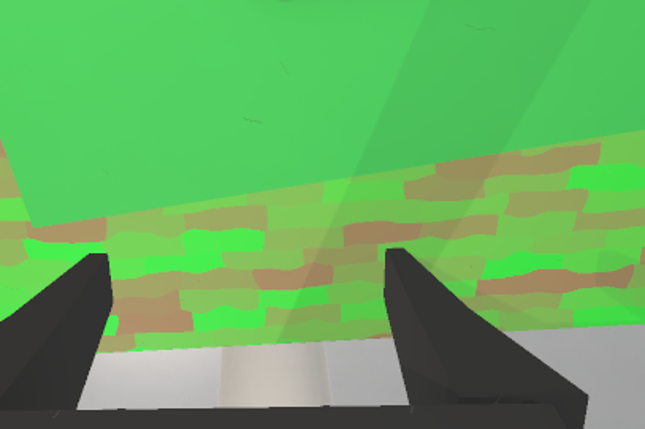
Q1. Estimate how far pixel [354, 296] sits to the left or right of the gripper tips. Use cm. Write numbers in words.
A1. Six centimetres to the right

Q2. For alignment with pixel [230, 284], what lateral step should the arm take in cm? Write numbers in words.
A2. Two centimetres to the left

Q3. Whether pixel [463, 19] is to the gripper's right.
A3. Yes

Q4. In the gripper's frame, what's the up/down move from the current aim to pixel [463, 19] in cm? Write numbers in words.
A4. Five centimetres up

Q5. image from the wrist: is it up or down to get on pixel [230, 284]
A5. Down

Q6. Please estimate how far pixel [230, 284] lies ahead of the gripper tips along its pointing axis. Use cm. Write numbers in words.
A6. Nineteen centimetres

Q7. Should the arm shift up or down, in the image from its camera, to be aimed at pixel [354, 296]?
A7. Down

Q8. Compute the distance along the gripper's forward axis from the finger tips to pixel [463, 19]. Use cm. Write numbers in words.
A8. Eighteen centimetres

